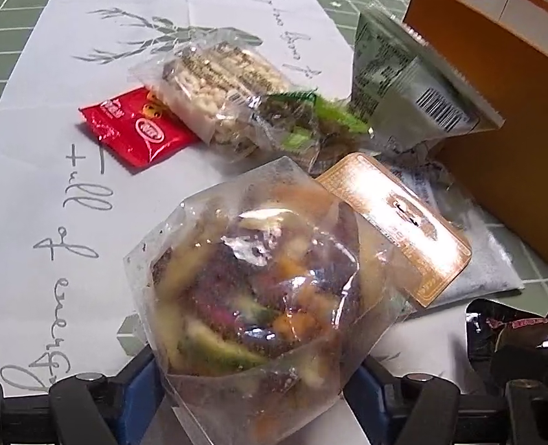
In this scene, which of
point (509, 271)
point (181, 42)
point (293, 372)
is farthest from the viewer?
point (181, 42)

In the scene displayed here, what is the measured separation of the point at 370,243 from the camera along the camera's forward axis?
13.9cm

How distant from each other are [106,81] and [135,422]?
274 millimetres

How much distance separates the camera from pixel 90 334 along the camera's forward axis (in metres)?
0.189

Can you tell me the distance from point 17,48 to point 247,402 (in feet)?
1.137

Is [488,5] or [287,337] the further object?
[488,5]

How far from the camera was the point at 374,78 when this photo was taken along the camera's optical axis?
0.879 ft

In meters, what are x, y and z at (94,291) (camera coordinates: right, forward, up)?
(-0.080, 0.204, -0.030)

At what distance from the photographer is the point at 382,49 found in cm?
26.2

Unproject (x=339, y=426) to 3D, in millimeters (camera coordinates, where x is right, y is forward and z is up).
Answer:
(27, 185, -83)

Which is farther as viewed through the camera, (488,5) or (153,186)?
(488,5)

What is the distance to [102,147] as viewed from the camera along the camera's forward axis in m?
0.271

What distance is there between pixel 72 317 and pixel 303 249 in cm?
11.6

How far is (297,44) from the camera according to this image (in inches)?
16.58

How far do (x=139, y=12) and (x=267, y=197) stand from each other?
350 mm

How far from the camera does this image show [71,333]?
0.187 meters

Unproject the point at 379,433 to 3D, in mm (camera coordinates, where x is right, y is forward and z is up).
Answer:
(25, 105, -50)

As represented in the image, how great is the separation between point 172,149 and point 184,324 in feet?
0.541

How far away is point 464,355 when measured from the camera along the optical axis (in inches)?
8.77

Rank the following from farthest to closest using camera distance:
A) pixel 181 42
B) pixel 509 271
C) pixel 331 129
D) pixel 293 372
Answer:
pixel 181 42 → pixel 509 271 → pixel 331 129 → pixel 293 372

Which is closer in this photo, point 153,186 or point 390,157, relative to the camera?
point 153,186

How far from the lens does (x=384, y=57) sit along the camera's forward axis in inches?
10.34

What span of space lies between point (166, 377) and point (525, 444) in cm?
9.7
